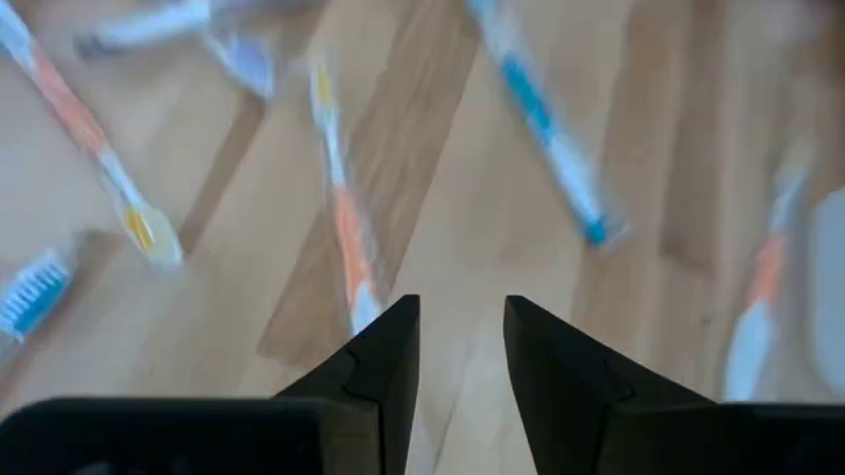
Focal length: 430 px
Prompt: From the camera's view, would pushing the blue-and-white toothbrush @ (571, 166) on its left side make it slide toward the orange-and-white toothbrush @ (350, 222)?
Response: no

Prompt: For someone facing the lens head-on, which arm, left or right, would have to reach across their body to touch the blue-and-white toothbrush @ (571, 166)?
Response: right

